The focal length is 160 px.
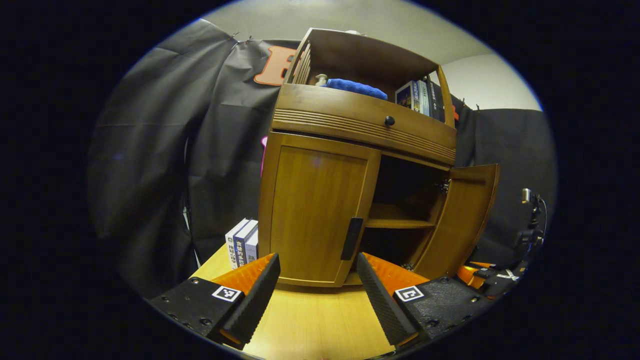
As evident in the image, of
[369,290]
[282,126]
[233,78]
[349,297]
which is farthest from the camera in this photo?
[233,78]

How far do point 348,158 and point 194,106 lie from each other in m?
0.652

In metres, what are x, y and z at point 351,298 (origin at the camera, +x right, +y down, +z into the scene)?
(0.117, 0.512, 0.440)

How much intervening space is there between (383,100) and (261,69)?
0.740m

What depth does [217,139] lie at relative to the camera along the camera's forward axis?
22.80 inches

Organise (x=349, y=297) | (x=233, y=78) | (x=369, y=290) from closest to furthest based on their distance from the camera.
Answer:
(x=369, y=290), (x=349, y=297), (x=233, y=78)

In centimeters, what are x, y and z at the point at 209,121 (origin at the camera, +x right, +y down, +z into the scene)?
(-48.9, -29.2, 53.9)

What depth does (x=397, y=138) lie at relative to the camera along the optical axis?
353 millimetres

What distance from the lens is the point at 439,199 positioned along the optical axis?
40.6cm

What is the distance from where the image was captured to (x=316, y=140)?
0.337 meters

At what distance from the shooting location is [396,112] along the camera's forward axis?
34.2 cm

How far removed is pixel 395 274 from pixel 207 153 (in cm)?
74.3

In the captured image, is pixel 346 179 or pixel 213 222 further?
pixel 213 222

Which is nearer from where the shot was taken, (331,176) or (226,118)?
(331,176)

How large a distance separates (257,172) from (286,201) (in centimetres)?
40.7

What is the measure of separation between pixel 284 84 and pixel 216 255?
80.3 cm

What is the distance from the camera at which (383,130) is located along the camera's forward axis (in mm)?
348

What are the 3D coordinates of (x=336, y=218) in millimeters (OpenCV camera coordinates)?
(39, 107, 381)

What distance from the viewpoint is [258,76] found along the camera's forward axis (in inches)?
25.36

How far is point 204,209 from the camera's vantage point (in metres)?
0.573

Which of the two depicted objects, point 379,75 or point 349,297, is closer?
point 349,297

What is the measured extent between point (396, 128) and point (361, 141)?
0.354 ft

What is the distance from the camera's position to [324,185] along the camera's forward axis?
0.362 m
